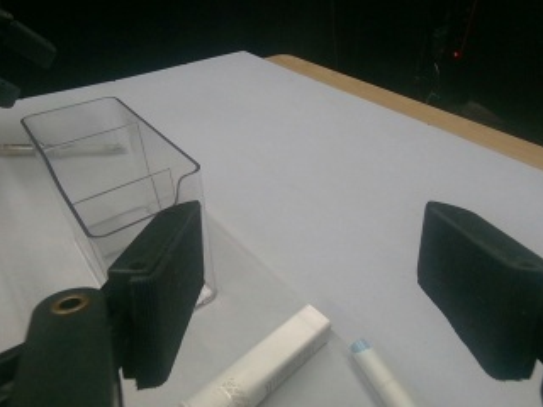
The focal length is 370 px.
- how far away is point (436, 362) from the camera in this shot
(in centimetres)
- 21.3 centimeters
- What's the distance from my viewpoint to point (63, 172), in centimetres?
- 23.0 centimeters
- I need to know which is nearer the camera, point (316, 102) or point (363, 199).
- point (363, 199)
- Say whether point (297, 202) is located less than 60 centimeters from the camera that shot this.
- yep
